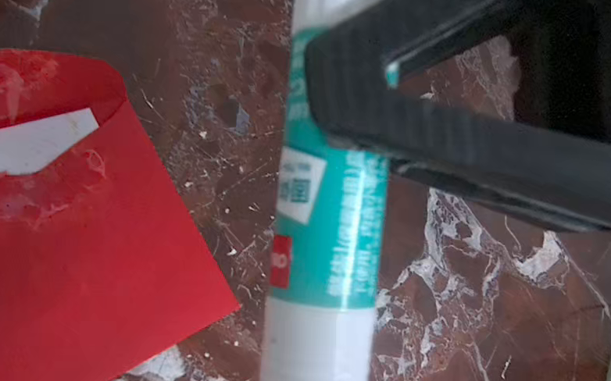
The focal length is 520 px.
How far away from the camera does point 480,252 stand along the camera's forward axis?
0.349 m

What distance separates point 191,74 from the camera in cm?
29.9

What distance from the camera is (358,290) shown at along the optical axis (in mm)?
103

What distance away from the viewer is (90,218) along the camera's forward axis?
235 millimetres

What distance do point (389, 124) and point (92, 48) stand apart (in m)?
0.222

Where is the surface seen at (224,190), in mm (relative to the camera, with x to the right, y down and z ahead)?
(-40, 2, 276)

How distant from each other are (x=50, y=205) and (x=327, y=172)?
0.166 meters

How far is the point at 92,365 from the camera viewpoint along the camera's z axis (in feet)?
0.690

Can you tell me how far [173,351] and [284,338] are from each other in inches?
5.53

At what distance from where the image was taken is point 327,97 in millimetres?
100

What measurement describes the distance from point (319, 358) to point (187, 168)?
18.6cm

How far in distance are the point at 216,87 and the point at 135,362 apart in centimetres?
14.8

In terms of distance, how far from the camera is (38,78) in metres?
0.232

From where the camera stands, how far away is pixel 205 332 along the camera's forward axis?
238mm

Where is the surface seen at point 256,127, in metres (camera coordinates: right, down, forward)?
(-0.026, -0.031, 0.304)

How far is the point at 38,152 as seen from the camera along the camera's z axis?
237 millimetres

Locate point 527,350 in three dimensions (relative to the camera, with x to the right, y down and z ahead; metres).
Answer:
(0.148, 0.100, 0.328)

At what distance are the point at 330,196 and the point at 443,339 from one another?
0.227 meters
